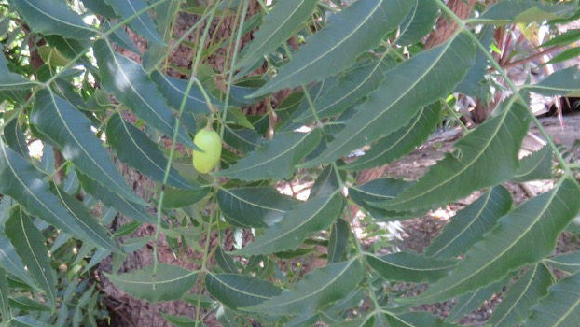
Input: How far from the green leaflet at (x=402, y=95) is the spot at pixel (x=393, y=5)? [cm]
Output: 3.7
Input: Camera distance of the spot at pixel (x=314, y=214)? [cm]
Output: 31.2
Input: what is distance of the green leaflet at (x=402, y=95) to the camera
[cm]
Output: 26.4
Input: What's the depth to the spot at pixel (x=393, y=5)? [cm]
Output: 27.6
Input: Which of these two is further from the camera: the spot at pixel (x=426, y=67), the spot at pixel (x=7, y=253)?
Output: spot at pixel (x=7, y=253)
